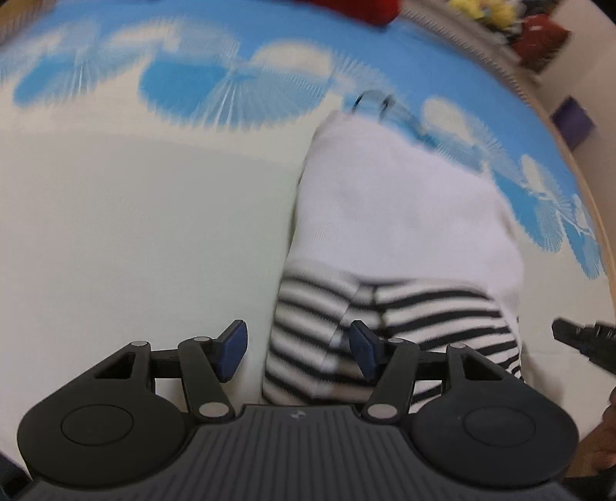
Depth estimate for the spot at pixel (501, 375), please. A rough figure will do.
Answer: Approximately 3 in
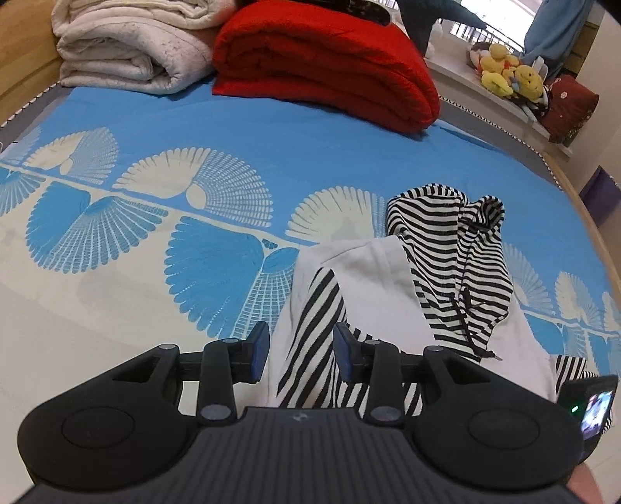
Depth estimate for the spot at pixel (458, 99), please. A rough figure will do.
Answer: Approximately 37 in
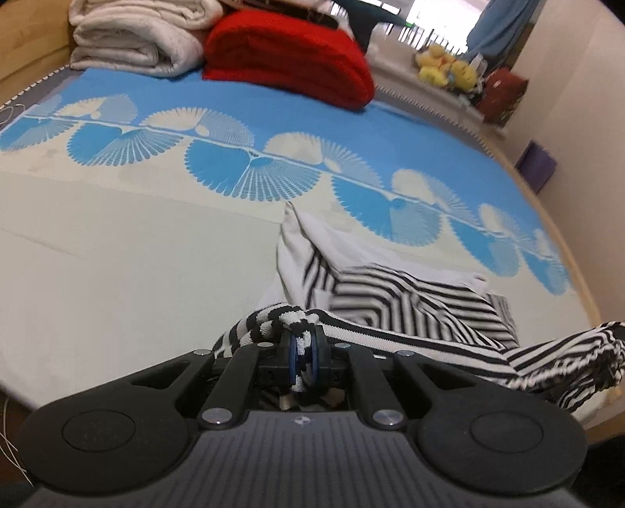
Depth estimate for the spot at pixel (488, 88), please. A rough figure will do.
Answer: Approximately 47 in
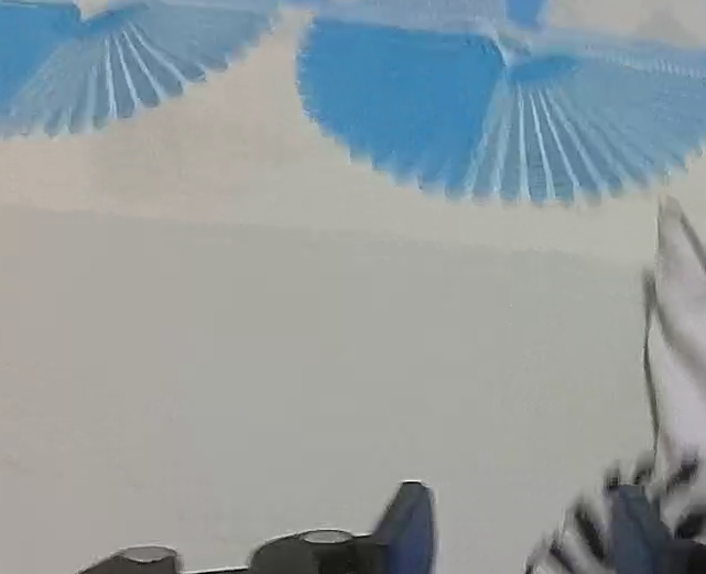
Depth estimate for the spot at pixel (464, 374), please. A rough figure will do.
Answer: Approximately 14 in
